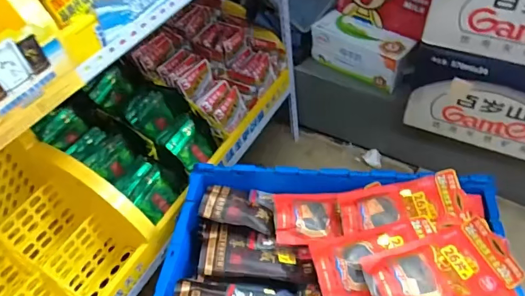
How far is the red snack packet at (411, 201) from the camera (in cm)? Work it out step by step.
Edges: (340, 215), (465, 192)
Real size: about 23.3 cm
Size in pixels = sqrt((465 - 340)^2 + (215 - 192)^2) = 127 px
Focal length: about 410 px
Depth = focal length * real size / size in pixels = 410 * 23.3 / 127 = 75.2 cm
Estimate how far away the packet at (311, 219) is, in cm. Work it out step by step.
Edges: (274, 220), (340, 220)
Real size: about 12.6 cm
Size in pixels = 340 - 274 = 66 px
Depth = focal length * real size / size in pixels = 410 * 12.6 / 66 = 78.3 cm
